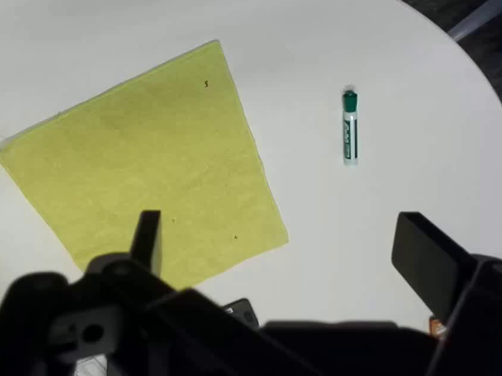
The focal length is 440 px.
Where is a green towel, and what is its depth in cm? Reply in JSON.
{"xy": [149, 148], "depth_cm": 59.7}
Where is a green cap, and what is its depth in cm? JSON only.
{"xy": [349, 96], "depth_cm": 60.6}
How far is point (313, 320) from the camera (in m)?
0.85
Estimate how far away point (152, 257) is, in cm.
12.7
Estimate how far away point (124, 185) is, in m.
0.62
